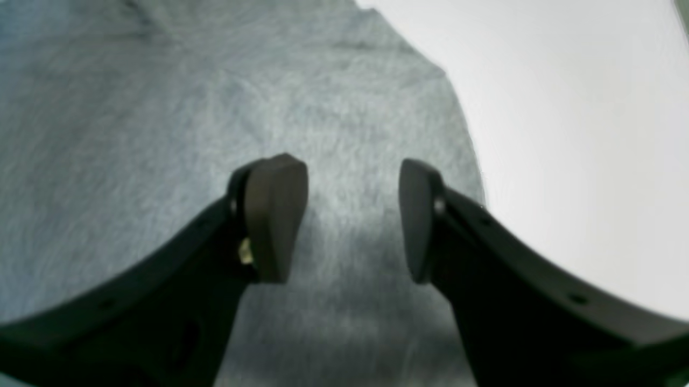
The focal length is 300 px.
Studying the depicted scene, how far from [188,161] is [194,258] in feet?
0.48

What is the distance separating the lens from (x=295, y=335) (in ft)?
0.55

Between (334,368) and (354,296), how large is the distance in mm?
40

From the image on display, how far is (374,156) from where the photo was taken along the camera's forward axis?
19.6 centimetres

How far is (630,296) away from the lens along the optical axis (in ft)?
0.57

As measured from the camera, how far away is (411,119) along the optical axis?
20.2 centimetres

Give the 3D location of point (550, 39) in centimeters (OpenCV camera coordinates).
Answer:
(15.5, -11.7, 22.2)

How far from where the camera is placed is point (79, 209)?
0.19 meters

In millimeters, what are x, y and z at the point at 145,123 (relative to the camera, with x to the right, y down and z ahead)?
(-138, -48, 201)

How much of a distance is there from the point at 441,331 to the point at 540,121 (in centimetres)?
15.6

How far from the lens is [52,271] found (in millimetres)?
177

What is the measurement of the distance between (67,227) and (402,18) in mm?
272

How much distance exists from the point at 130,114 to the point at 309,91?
0.410 ft

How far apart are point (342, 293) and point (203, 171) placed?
0.389 feet

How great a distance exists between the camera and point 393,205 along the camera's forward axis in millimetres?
188

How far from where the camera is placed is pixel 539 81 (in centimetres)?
21.2

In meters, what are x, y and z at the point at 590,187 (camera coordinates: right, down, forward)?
(0.160, -0.004, 0.192)

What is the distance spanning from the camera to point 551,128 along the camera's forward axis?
0.664 feet
